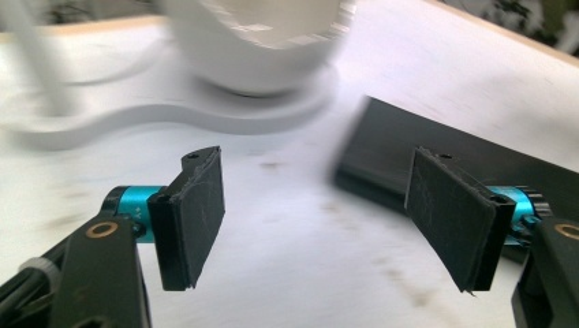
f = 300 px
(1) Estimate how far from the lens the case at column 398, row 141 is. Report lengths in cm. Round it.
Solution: 22 centimetres
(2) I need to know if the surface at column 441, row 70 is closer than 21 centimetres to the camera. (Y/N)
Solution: N
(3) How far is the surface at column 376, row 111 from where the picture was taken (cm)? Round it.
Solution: 24 centimetres
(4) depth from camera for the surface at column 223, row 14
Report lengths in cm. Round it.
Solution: 17 centimetres
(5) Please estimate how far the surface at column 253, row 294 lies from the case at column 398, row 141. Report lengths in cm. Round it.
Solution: 15 centimetres
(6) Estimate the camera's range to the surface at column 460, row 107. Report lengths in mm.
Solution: 296 millimetres
